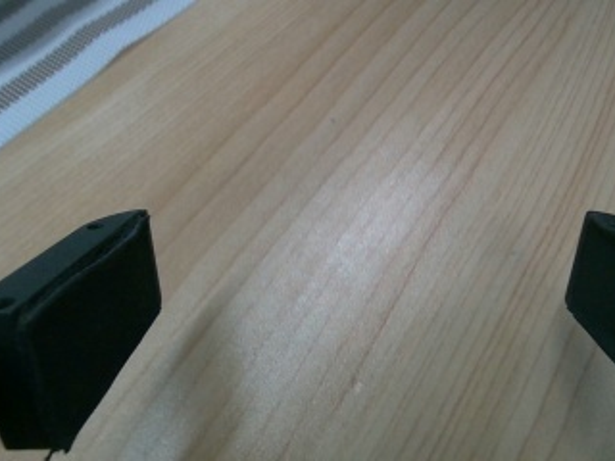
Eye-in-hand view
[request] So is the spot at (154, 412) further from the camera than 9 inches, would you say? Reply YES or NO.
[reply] NO.
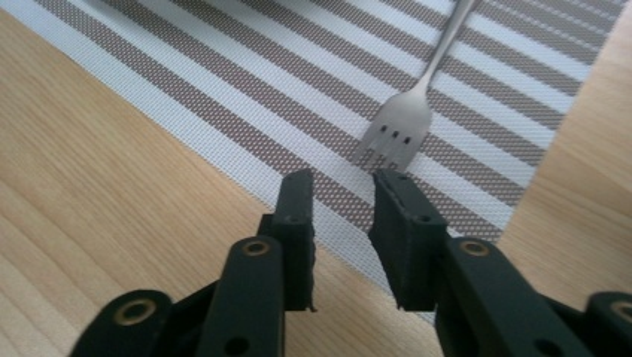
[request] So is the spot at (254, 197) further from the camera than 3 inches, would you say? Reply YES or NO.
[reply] YES.
